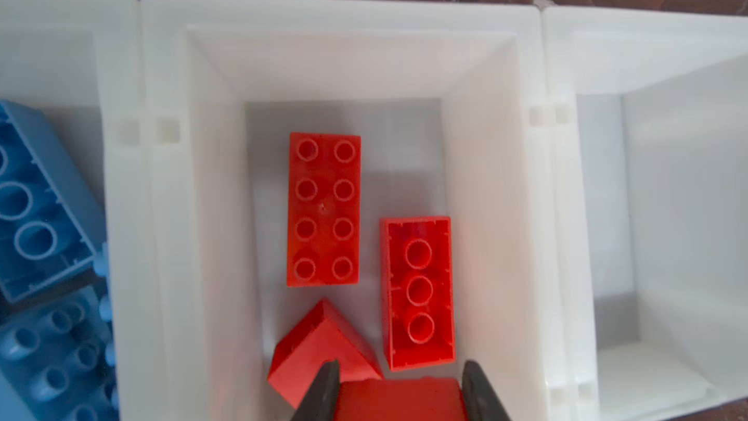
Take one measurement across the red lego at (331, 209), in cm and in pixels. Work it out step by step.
Real span ~ 3.1 cm
Edge pixels: (288, 209), (359, 210)
Span in the image = sqrt((359 - 288)**2 + (210 - 209)**2) = 71 px
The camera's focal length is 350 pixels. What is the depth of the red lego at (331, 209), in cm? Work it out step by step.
Depth = focal length * real span / span in the image = 350 * 3.1 / 71 = 15.3 cm
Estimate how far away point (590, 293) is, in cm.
12.0
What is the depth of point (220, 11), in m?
0.096
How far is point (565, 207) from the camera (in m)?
0.119
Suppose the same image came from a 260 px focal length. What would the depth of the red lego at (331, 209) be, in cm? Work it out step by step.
Depth = focal length * real span / span in the image = 260 * 3.1 / 71 = 11.4 cm
